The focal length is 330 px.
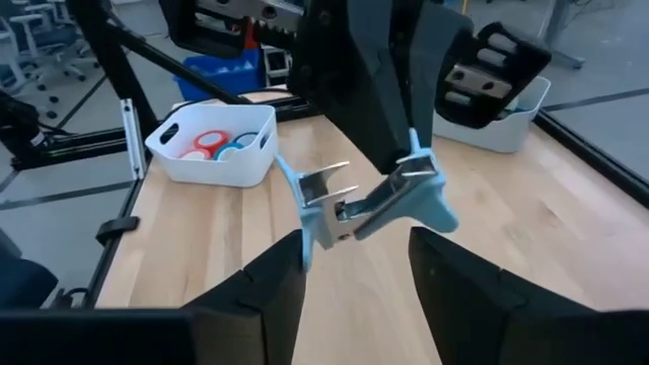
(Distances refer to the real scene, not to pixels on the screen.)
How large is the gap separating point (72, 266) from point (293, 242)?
78.66 inches

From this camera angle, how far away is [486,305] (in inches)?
2.51

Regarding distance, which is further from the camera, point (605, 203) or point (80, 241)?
point (80, 241)

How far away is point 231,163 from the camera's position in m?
0.524

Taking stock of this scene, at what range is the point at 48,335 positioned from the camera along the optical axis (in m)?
0.036

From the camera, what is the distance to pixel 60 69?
139.95 inches

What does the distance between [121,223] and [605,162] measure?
735mm

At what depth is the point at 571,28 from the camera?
3.211 m

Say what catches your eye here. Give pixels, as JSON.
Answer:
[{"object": "light-blue staple remover", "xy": [367, 203]}]

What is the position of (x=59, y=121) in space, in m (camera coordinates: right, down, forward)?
(-2.287, -0.553, 2.797)

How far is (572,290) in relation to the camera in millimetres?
355

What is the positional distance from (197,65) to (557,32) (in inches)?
116.80

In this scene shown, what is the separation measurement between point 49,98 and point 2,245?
299.2cm

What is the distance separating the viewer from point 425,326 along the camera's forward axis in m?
0.344

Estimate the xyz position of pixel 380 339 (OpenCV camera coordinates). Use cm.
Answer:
(5.7, 15.9, 33.9)

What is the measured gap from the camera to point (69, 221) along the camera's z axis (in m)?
1.864

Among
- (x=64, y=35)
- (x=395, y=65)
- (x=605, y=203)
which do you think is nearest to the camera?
(x=395, y=65)

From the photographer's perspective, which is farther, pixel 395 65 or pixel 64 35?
pixel 64 35
